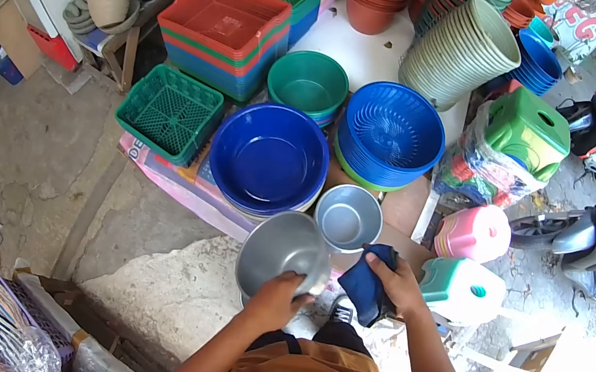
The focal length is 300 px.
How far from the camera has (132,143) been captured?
1011 mm

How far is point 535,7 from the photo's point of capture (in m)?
1.082

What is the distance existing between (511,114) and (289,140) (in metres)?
0.630

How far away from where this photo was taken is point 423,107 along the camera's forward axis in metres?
0.882

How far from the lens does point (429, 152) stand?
0.874 m

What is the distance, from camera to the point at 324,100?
1.057 metres

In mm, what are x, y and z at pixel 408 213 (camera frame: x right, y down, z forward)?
(396, 105, 1032)

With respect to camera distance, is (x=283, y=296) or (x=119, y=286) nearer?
(x=283, y=296)

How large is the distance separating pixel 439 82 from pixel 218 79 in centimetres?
72.6

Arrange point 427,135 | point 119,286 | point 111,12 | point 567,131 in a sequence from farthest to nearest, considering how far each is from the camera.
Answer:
point 119,286 → point 111,12 → point 427,135 → point 567,131

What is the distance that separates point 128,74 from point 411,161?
56.37 inches

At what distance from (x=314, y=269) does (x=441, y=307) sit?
58.2 centimetres

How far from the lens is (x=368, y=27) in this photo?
1.243 m

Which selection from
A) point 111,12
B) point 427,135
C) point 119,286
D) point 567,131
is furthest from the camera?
point 119,286

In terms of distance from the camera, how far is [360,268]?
468mm

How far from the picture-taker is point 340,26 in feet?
4.208

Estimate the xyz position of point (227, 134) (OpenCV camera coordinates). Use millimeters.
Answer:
(-190, -136, 774)

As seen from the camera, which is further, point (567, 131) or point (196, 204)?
point (196, 204)

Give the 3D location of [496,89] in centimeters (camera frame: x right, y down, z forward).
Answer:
(85.7, -40.1, 103.9)

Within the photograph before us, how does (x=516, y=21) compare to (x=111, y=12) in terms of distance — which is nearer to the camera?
(x=516, y=21)

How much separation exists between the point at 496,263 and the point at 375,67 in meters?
1.353

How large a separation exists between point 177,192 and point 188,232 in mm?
387

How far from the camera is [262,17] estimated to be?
36.07 inches
